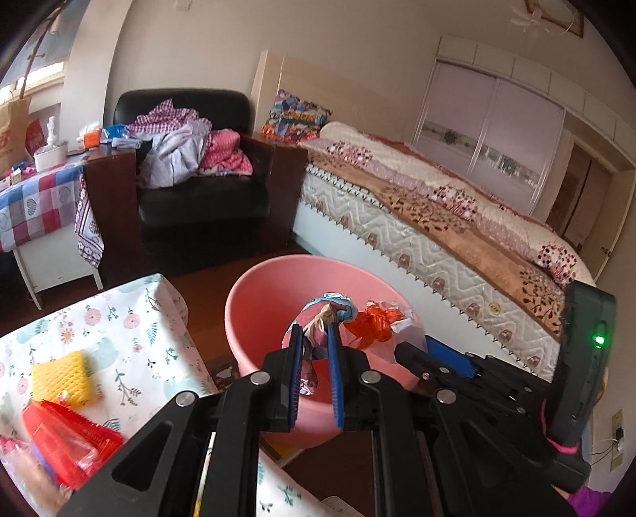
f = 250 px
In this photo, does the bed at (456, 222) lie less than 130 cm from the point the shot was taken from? Yes.
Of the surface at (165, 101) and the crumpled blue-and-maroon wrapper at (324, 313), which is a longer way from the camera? The more distant is the surface at (165, 101).
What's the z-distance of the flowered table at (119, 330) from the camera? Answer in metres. Depth: 0.199 m.
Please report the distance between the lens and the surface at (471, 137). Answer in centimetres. The camera is 218.0 cm from the surface at (471, 137).
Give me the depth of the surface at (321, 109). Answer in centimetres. The surface at (321, 109) sits about 135.5 cm away.
